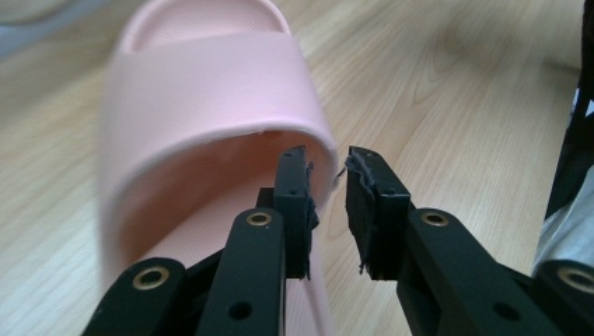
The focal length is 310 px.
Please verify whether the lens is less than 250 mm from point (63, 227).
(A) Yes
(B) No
A

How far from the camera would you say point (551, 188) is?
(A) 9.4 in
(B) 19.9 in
A

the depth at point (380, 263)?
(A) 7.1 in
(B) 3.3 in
B

